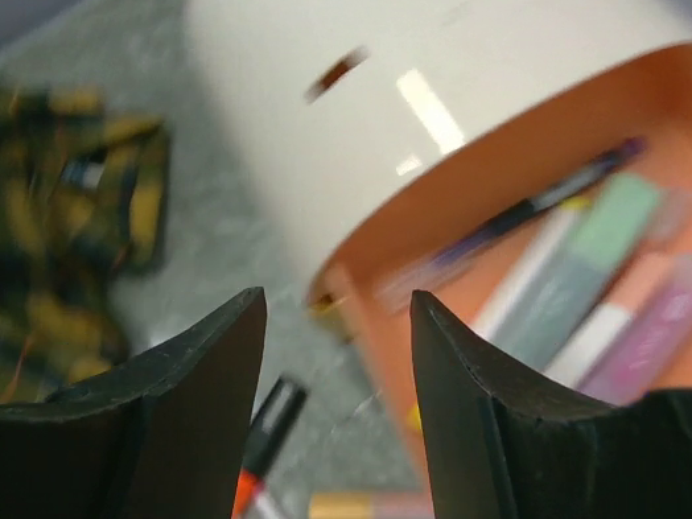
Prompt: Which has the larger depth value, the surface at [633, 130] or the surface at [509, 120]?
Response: the surface at [633, 130]

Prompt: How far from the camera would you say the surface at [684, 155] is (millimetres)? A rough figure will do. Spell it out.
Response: two hundred thirty-nine millimetres

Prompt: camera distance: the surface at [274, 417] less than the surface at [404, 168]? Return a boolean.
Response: false

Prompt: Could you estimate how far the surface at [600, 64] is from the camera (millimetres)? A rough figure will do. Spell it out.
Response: one hundred seventy-seven millimetres

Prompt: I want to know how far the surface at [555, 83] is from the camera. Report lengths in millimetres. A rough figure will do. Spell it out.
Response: one hundred seventy-four millimetres

